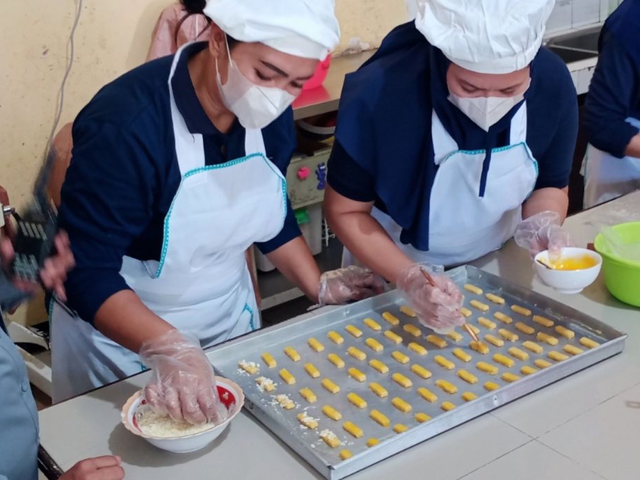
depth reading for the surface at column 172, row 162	2.23 m.
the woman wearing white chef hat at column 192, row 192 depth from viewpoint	2.27 m.
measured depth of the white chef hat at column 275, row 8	2.11 m.
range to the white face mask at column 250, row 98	2.19 m.
